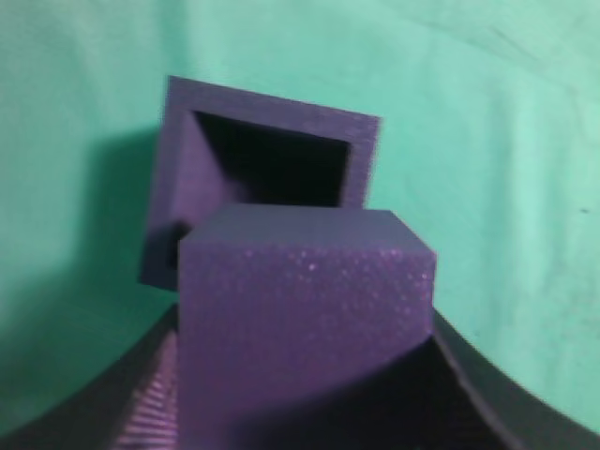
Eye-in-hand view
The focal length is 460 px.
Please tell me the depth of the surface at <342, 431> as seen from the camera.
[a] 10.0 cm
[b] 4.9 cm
a
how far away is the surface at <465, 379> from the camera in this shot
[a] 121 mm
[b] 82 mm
b
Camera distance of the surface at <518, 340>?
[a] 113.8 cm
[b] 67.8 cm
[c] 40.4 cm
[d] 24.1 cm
d
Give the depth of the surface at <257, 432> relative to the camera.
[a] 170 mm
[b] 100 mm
b
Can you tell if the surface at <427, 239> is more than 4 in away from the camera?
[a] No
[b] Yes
b
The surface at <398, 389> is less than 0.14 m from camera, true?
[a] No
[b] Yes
b
